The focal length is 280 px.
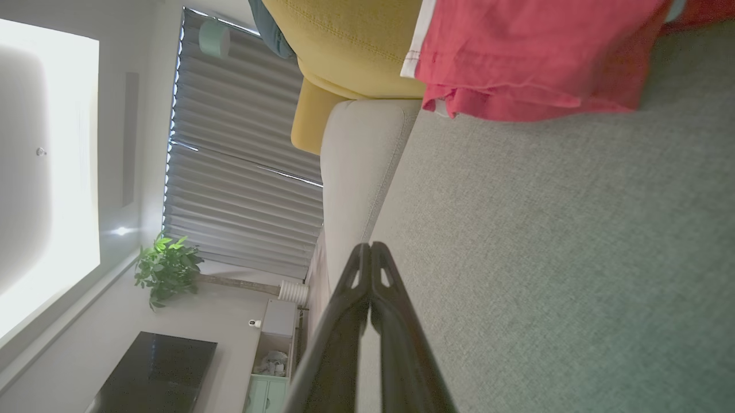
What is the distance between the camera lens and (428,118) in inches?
12.94

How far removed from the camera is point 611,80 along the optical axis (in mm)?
105

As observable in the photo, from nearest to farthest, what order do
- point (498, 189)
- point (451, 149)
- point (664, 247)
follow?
point (664, 247) < point (498, 189) < point (451, 149)

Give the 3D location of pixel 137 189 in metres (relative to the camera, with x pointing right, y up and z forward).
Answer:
(-2.948, 0.522, 3.543)

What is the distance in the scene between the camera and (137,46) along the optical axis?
9.123ft

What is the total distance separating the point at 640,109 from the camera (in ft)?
0.374

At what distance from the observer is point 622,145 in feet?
0.388

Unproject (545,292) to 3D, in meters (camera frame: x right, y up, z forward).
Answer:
(0.087, -0.031, 0.137)

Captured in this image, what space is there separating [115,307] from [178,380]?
1284 mm

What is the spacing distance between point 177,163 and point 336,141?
122.35 inches

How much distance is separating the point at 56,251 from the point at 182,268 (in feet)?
3.660

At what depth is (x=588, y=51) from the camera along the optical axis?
9.0cm

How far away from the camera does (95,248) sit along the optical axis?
2910 mm

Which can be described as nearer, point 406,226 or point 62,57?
point 406,226

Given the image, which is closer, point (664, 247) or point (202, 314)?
point (664, 247)

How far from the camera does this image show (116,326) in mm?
2797

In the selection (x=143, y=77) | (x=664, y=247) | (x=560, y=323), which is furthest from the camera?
(x=143, y=77)

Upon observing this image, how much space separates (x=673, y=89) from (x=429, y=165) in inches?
7.35

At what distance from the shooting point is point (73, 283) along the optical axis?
8.843 feet

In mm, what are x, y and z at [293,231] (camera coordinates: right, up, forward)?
(-1102, -26, 4158)

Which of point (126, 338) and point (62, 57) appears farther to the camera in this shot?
point (126, 338)

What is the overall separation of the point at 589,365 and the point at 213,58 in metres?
4.073

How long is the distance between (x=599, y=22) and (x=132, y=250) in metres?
5.032
